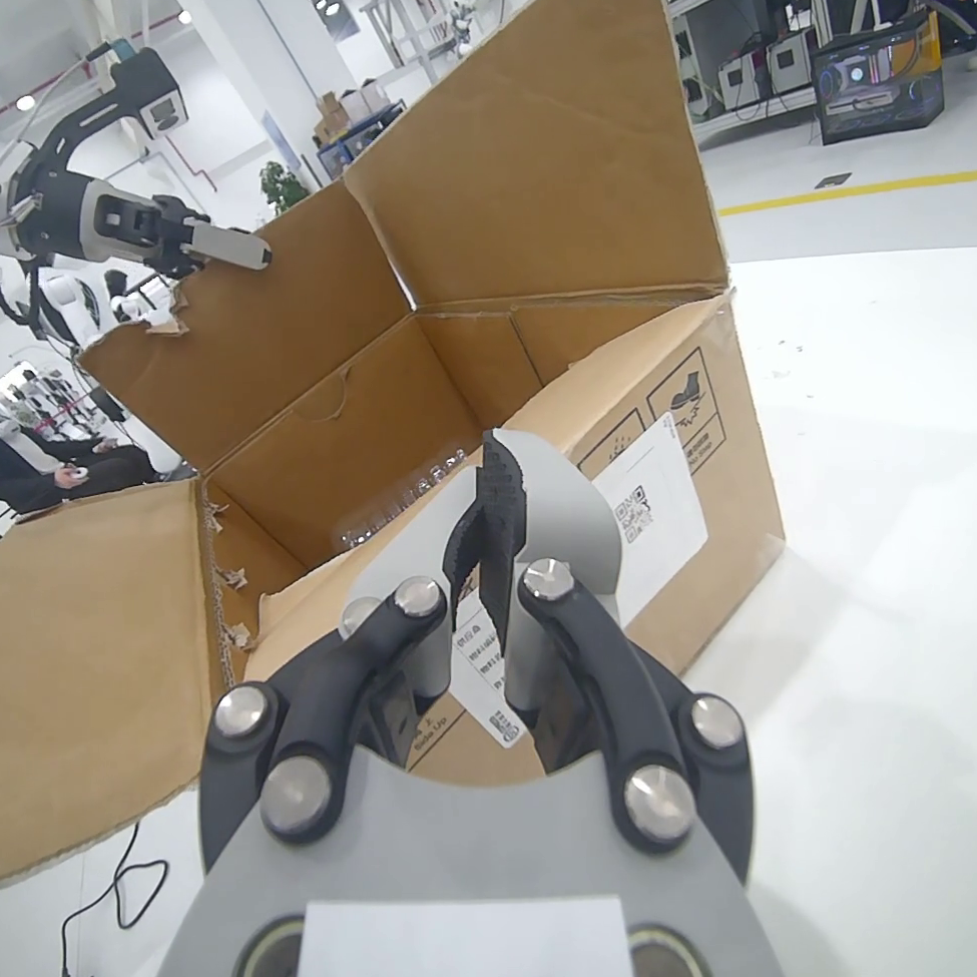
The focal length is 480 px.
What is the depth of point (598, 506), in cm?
10.0
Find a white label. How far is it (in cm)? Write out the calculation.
Pixel: (531, 956)
Opposite edges: (300, 956), (629, 956)
Apparent size = 629 - 300 = 329 px
Real size ~ 3.3 cm
Distance from the camera = focal length * real size / apparent size = 480 * 3.3 / 329 = 4.8 cm
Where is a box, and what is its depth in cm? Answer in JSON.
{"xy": [531, 217], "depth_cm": 22.7}
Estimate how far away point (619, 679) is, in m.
0.071
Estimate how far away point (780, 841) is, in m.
0.182
